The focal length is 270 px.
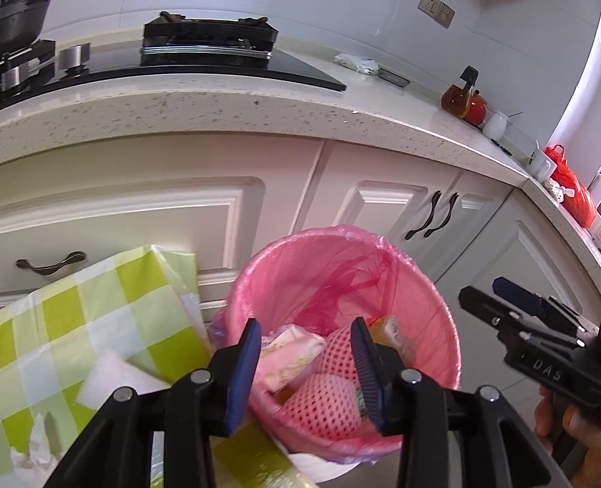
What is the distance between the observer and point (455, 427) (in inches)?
2.36

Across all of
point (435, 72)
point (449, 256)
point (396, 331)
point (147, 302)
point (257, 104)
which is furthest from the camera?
point (435, 72)

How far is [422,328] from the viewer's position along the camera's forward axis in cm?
28.9

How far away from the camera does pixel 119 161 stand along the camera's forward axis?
0.213 metres

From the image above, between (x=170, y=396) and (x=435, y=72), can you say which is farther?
(x=435, y=72)

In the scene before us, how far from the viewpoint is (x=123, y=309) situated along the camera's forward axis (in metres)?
0.238

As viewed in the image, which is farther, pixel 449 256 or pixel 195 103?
pixel 449 256

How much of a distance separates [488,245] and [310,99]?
0.695 m

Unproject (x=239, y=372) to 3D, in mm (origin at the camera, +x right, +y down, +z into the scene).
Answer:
(-21, 44, 83)

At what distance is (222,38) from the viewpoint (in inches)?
12.40

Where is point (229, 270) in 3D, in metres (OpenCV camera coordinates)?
(-0.111, 0.041, 0.413)

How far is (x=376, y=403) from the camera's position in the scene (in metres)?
0.072

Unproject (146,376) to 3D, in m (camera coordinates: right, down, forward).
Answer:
(-0.127, 0.106, 0.174)

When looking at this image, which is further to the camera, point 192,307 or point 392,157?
point 392,157

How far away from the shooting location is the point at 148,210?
0.273 m

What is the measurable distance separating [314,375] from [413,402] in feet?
0.784

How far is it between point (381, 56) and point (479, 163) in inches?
24.98

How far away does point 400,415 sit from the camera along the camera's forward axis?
0.207 ft

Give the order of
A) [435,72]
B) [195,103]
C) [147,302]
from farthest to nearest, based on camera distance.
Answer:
1. [435,72]
2. [147,302]
3. [195,103]

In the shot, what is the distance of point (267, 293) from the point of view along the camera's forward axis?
1.024 ft

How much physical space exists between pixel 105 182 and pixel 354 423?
0.368m

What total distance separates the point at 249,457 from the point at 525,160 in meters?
1.006

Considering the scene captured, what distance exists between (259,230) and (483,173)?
407 millimetres
